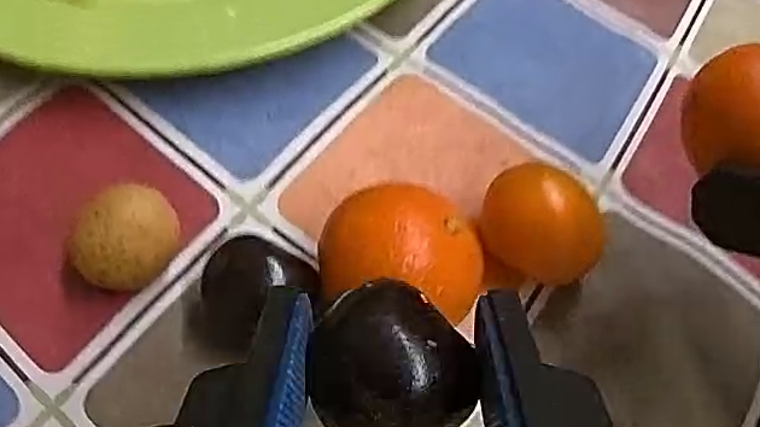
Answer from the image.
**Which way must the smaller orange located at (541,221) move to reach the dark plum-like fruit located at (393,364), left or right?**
Left

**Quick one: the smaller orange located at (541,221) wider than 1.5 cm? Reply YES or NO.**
YES

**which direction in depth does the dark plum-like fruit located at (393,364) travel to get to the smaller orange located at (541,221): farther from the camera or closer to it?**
Farther

